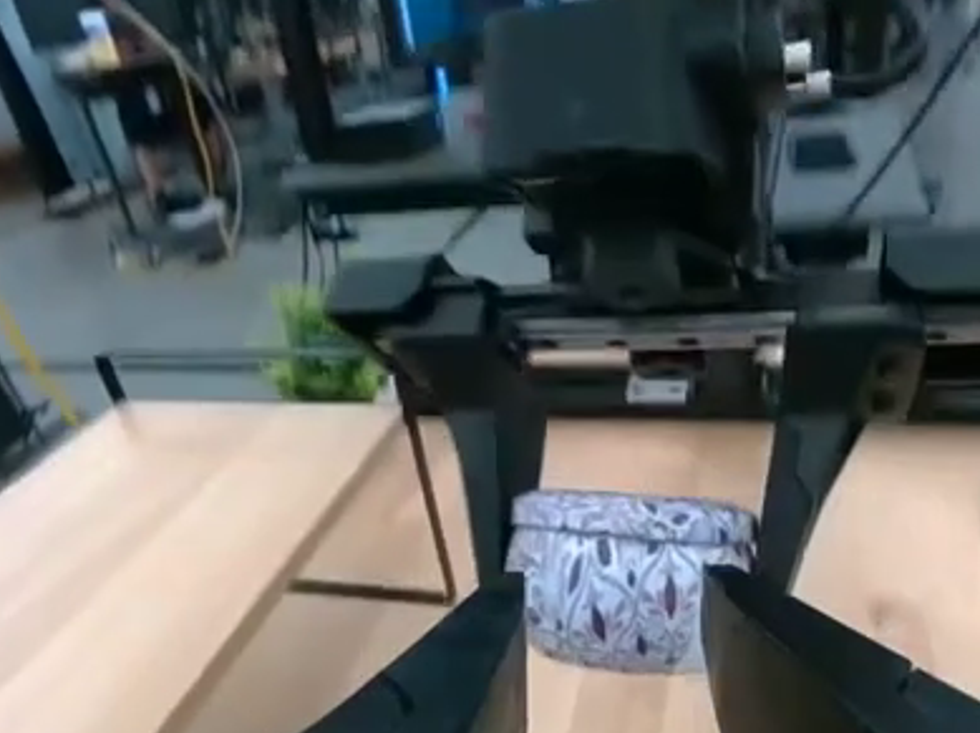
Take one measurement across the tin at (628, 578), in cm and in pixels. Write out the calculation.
Real size ≈ 4.0 cm
Edge pixels: (623, 671), (634, 495)
Apparent size = √((634 - 623)² + (671 - 495)²) = 176 px
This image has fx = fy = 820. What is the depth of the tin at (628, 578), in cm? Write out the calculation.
Depth = focal length · real size / apparent size = 820 · 4.0 / 176 = 18.6 cm
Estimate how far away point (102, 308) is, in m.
3.435
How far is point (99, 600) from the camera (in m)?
0.343
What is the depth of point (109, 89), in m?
4.067
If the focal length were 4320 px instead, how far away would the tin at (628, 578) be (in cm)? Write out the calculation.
Depth = focal length · real size / apparent size = 4320 · 4.0 / 176 = 98.2 cm
